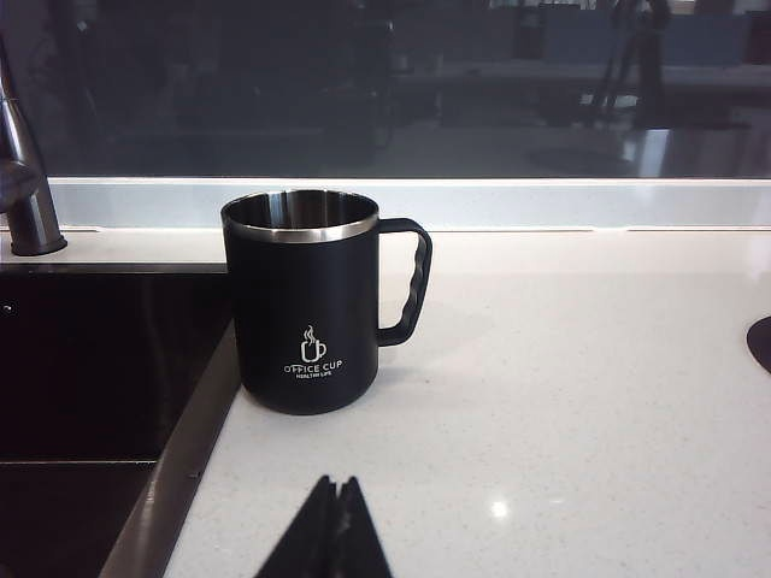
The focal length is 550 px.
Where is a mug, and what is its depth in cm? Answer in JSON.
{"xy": [301, 247], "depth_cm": 24.3}
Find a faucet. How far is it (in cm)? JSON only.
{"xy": [25, 193], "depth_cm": 50.6}
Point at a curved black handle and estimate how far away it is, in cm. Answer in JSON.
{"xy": [389, 336], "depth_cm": 34.3}
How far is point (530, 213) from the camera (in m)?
0.608
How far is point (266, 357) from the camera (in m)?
0.268
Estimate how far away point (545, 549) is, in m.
0.227
